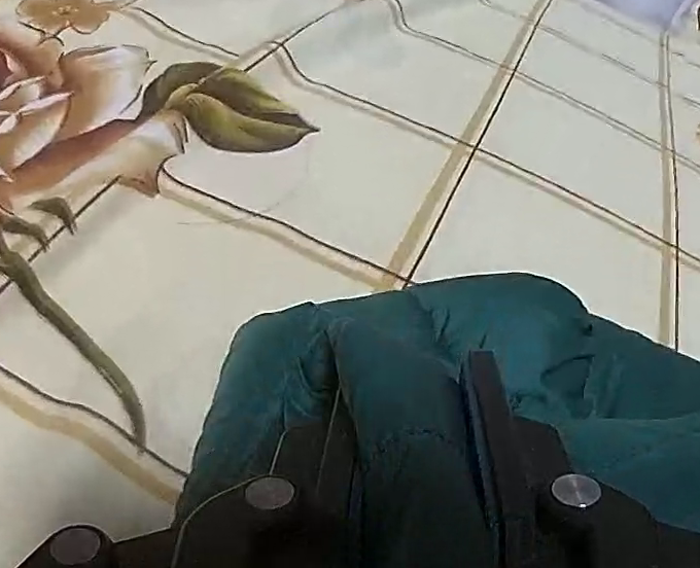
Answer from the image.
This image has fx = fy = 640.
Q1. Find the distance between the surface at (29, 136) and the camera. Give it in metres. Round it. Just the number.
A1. 0.22

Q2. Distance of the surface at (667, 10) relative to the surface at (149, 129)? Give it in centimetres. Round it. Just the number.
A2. 51

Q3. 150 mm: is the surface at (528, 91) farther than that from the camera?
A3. yes

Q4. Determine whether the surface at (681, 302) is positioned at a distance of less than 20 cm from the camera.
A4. no

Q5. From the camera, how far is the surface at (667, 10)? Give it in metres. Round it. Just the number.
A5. 0.52

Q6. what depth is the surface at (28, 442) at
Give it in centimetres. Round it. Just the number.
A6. 15

